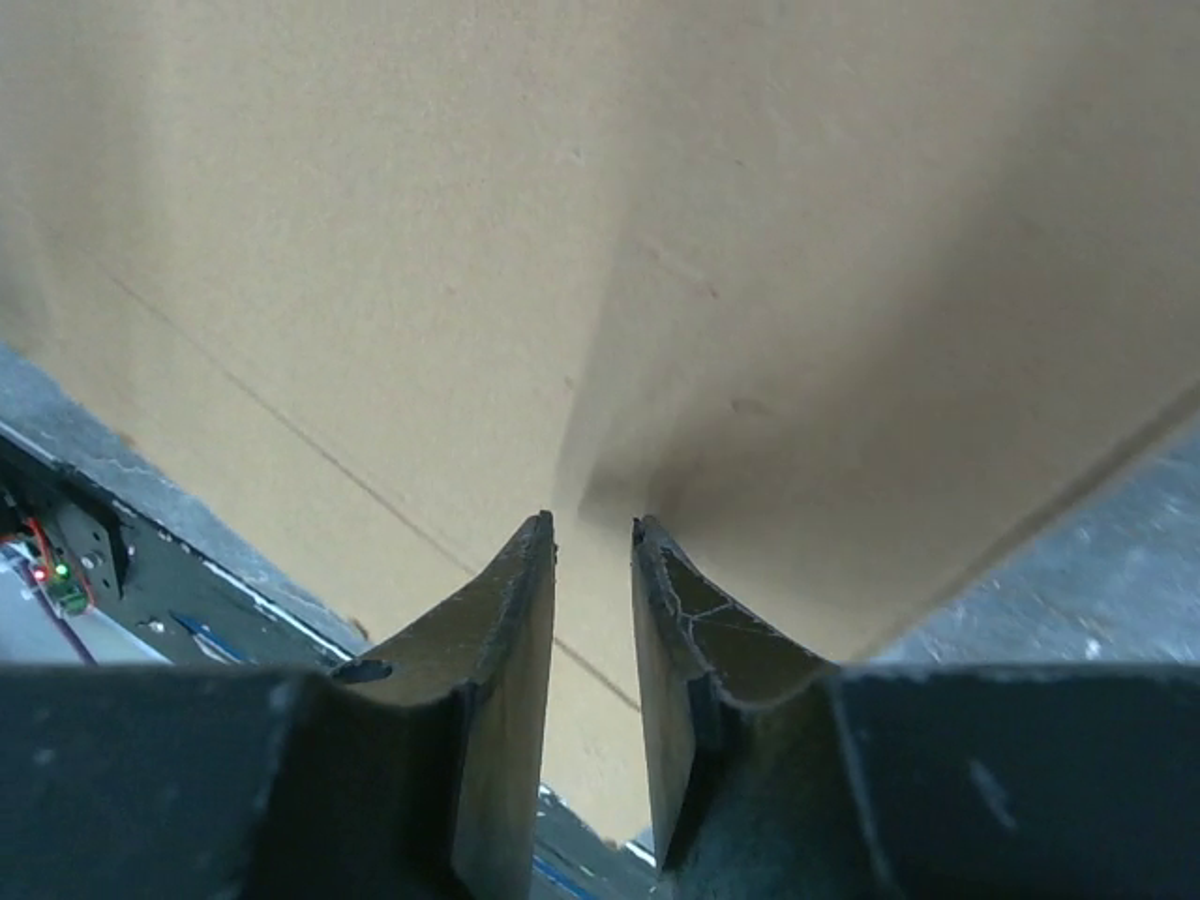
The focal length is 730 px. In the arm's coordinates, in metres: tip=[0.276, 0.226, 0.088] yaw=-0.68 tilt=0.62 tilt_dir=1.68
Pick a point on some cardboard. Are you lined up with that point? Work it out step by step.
Cardboard: pixel (822, 282)
Where the gripper would land if lowered straight down: (610, 514)
Gap right in the image ≈ 0.038 m
Gap up in the image ≈ 0.055 m
Image right, in the arm's axes = (cos(yaw), sin(yaw)) = (cos(-0.68), sin(-0.68)) = (0.778, -0.629)
Image up, in the arm's axes = (-sin(yaw), cos(yaw)) = (0.629, 0.778)
Move = gap right * image right + gap up * image up = 0.038 * (0.778, -0.629) + 0.055 * (0.629, 0.778) = (0.064, 0.019) m
Goal = tip + move = (0.276, 0.226) + (0.064, 0.019) = (0.340, 0.245) m
Length of the move = sqrt(0.064^2 + 0.019^2) = 0.067 m
Lined up (within 0.02 m)? 0.067 >= 0.02, so no
